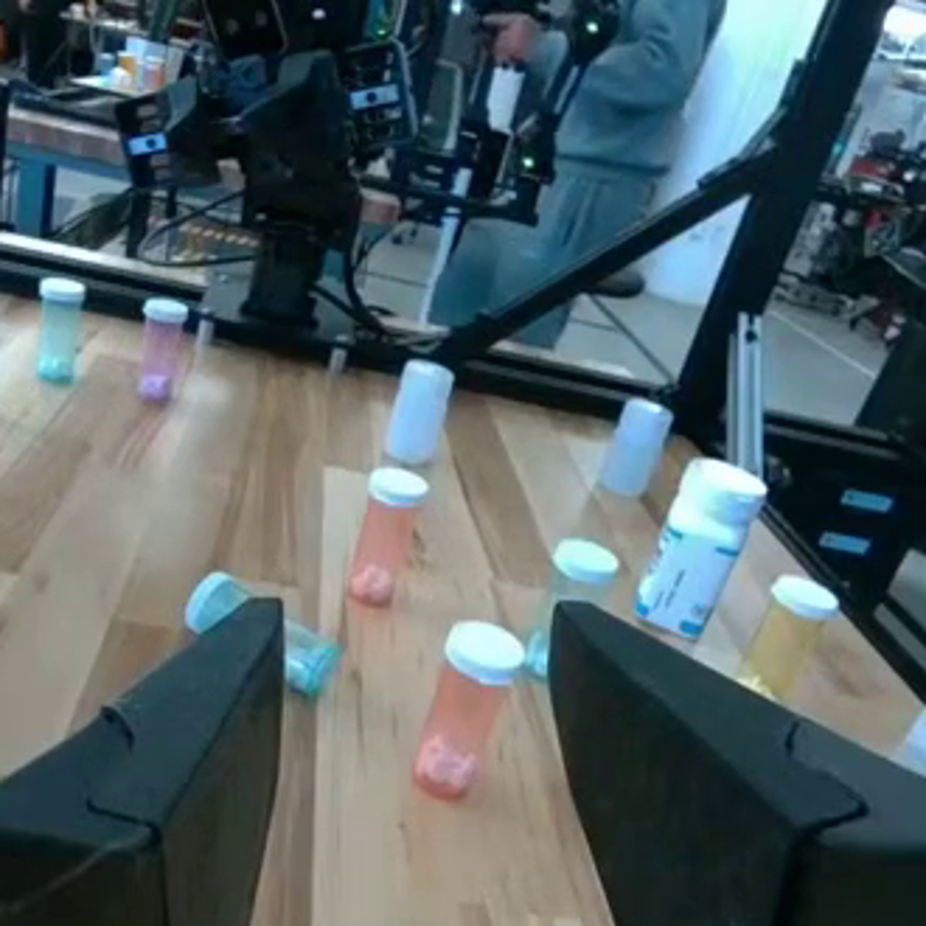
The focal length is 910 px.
Scanning the image from right to left, is the white cap at (486, 652) passed before the white bottle at (722, 495)? -> no
If the white bottle at (722, 495) is to end up where the white cap at (486, 652) is now, must it go left or right in the camera view? -> left
Using a heat-style depth colormap where near is light and far is dark, would the white bottle at (722, 495) or the white cap at (486, 652) be the darker patch? Answer the white bottle at (722, 495) or the white cap at (486, 652). -> the white bottle
Discarding the one that sits lower in the picture, which of the white bottle at (722, 495) or the white cap at (486, 652) is kept? -> the white bottle
